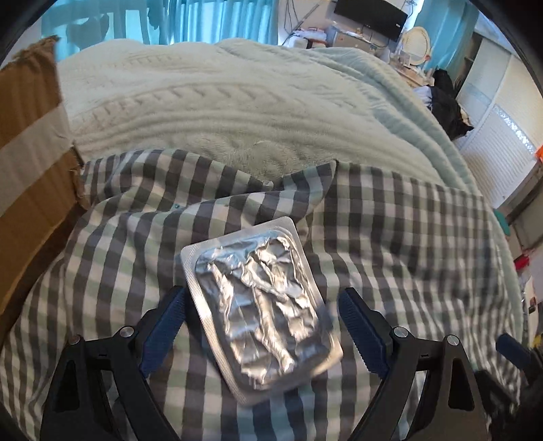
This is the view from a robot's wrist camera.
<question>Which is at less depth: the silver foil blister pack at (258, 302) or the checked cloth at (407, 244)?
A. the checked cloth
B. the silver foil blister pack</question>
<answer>B</answer>
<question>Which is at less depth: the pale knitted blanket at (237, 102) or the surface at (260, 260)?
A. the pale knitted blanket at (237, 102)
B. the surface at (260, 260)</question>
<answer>B</answer>
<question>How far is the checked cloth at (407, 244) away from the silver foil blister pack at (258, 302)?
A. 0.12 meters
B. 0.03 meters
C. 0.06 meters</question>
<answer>A</answer>
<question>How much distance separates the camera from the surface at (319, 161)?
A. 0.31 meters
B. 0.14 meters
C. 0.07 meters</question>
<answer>B</answer>
